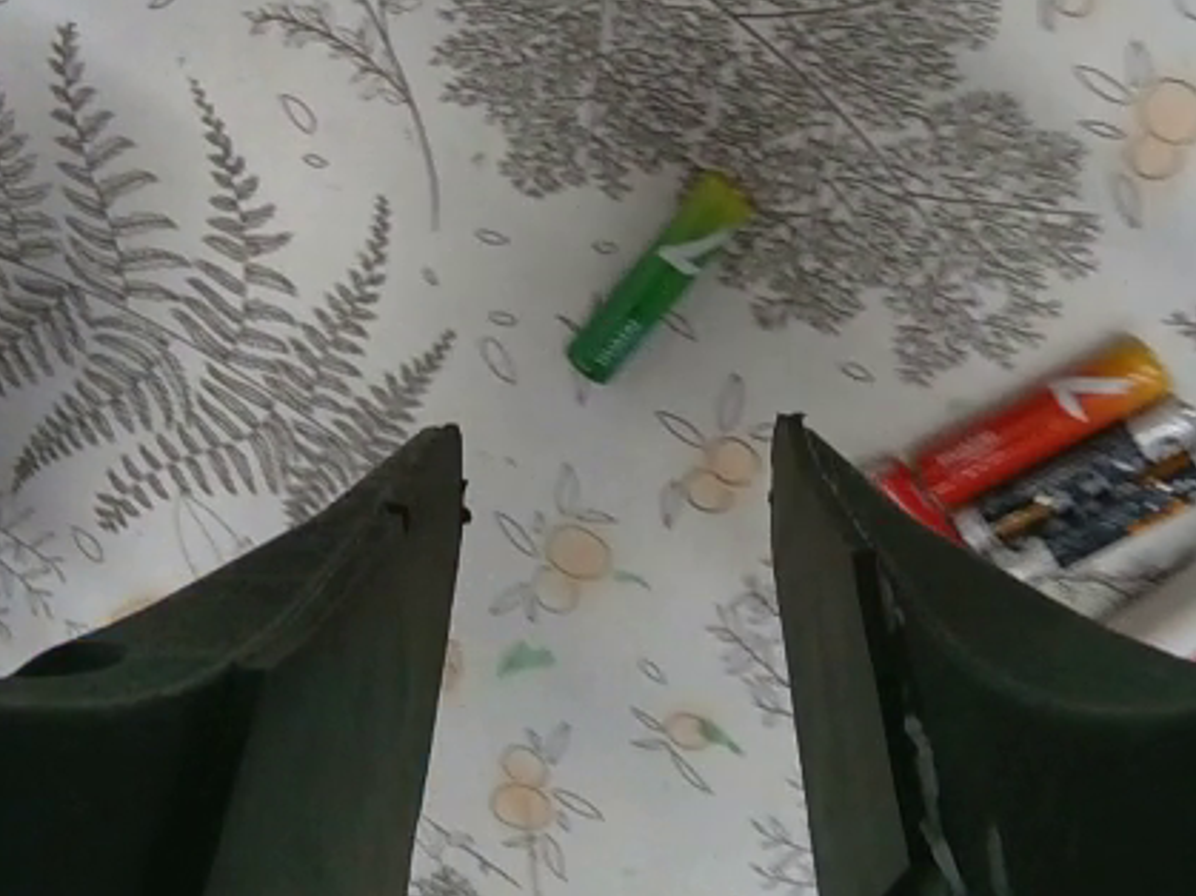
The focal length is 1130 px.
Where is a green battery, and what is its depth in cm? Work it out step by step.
Pixel: (717, 209)
Opposite edges: (578, 366), (732, 187)
Size in pixels = √((732 - 578)² + (366 - 187)²) = 236 px
Actual size ≈ 4.2 cm
Distance from the camera = focal length × actual size / size in pixels = 1130 × 4.2 / 236 = 20.1 cm
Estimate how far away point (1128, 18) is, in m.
0.18
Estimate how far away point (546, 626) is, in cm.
22.5
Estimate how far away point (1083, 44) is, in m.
0.18
